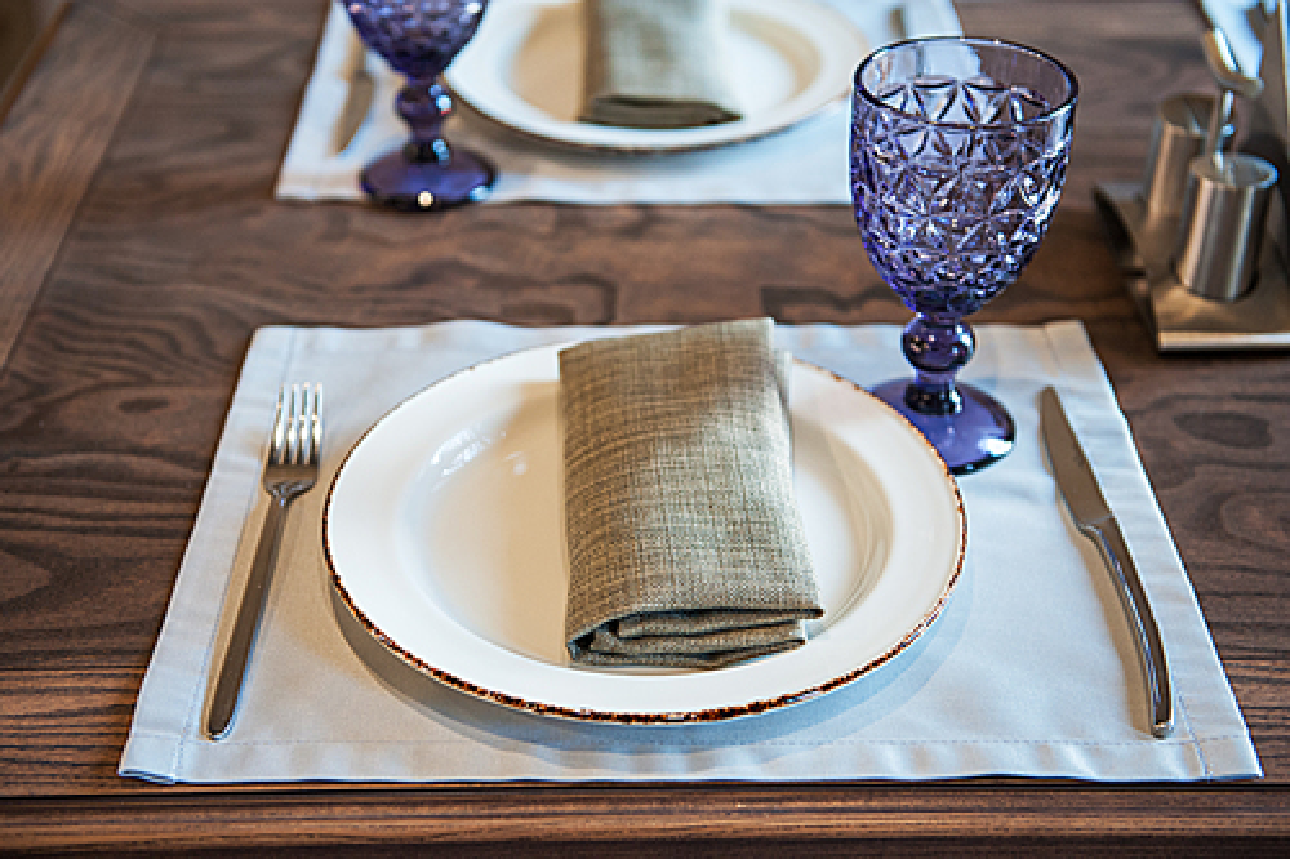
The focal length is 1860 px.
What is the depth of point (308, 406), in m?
0.830
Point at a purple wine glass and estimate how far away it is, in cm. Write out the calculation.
Pixel: (955, 210)
Opposite edges: (950, 468), (966, 39)
Apparent size = √((966 - 950)² + (468 - 39)²) = 429 px
True size ≈ 18.0 cm
Depth = focal length · true size / apparent size = 1860 · 18.0 / 429 = 78.0 cm
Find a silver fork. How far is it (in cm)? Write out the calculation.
Pixel: (282, 491)
Opposite edges: (215, 739), (310, 385)
Apparent size = √((310 - 215)² + (739 - 385)²) = 367 px
True size ≈ 15.8 cm
Depth = focal length · true size / apparent size = 1860 · 15.8 / 367 = 80.1 cm
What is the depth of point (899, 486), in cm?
75.7
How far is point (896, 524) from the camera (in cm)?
73.9
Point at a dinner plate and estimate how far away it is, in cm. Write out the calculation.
Pixel: (504, 548)
Opposite edges: (323, 537), (963, 553)
Apparent size = √((963 - 323)² + (553 - 537)²) = 640 px
True size ≈ 25.6 cm
Depth = focal length · true size / apparent size = 1860 · 25.6 / 640 = 74.4 cm
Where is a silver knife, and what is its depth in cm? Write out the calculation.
Pixel: (1110, 550)
Opposite edges: (1046, 388), (1172, 731)
Apparent size = √((1172 - 1046)² + (731 - 388)²) = 365 px
True size ≈ 15.2 cm
Depth = focal length · true size / apparent size = 1860 · 15.2 / 365 = 77.5 cm
